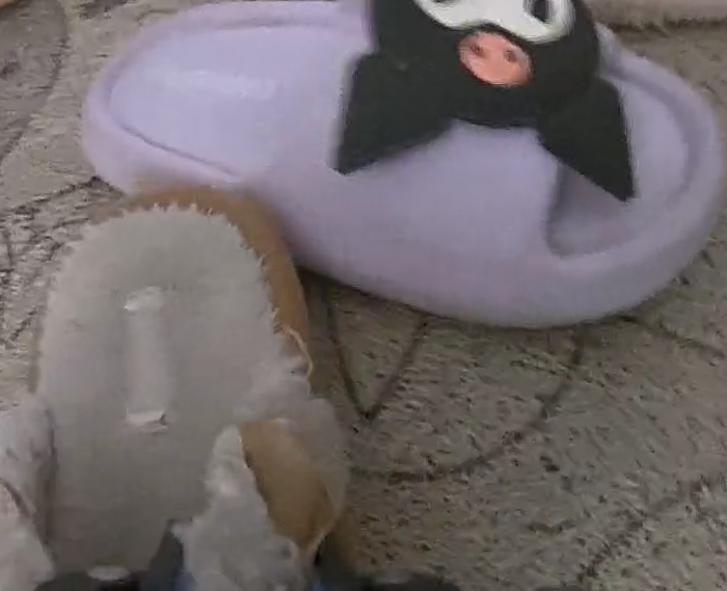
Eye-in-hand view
The camera's distance to the grey slipper at [139, 384] comes out to 0.19 meters.
The depth gap between pixel [589, 402] and the farther pixel [93, 110] is 0.04 meters.
The distance of pixel [637, 488] from the grey slipper at [139, 384] is about 0.14 meters.
The distance between the lens and pixel [505, 498] is 0.21 meters.
The camera sees pixel [637, 488] at a depth of 0.20 meters.
The depth of pixel [273, 286] is 0.20 meters.
